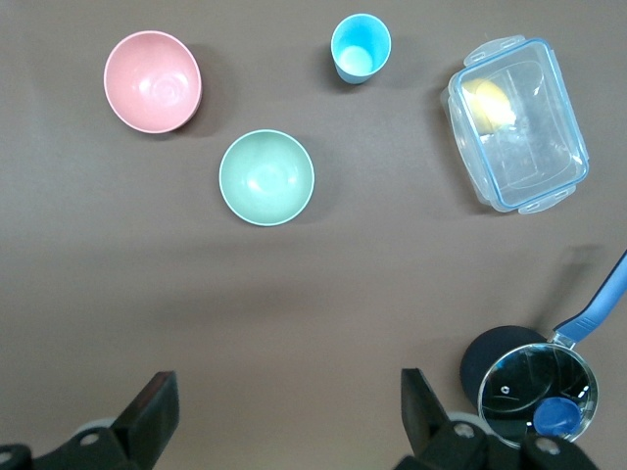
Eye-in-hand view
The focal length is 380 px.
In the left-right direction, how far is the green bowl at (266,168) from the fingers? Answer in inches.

2.3 in left

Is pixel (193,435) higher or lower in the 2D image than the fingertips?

lower

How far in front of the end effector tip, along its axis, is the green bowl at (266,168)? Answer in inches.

16.9 in

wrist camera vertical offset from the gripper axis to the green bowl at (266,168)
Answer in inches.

4.5 in up

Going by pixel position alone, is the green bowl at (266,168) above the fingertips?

yes

